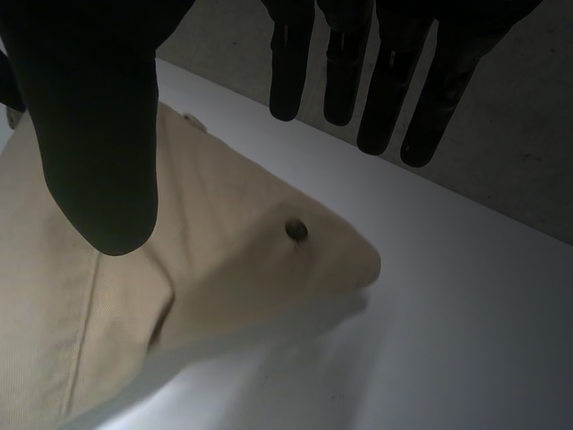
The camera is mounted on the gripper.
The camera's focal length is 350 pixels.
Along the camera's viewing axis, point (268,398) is 21.1 cm out.
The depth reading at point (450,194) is 63.9 cm.
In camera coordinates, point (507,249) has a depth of 51.2 cm.
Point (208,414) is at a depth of 19.4 cm.
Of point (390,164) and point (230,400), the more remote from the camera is point (390,164).
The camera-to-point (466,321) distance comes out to 32.6 cm.
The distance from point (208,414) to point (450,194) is 58.1 cm.
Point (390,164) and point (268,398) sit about 56.8 cm from each other.
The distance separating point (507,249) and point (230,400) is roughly 47.6 cm.
